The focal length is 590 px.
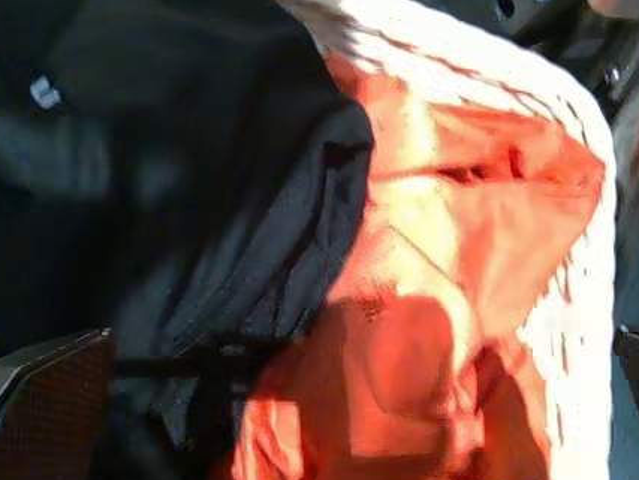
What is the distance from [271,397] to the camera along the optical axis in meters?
0.183

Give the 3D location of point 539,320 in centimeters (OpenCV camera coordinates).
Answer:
(7.9, 2.9, 21.0)

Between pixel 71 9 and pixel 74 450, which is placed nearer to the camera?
pixel 74 450

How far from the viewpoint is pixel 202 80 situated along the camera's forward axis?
17.2 centimetres

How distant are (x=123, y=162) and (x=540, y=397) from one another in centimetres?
15.3

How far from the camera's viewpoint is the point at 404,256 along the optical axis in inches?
7.45

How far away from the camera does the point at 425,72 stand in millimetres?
206

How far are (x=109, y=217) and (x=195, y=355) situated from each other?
0.046 meters

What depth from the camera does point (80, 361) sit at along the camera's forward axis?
0.297 ft

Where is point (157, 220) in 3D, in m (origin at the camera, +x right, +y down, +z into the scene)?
(-0.046, -0.005, 0.166)

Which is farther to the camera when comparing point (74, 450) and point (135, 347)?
point (135, 347)

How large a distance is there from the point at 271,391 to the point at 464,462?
0.066m

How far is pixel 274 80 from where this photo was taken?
0.180 m

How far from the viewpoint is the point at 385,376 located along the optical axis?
0.579 ft

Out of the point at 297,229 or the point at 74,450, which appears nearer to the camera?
the point at 74,450

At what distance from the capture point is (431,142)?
0.201 m

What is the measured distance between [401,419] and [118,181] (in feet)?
0.352
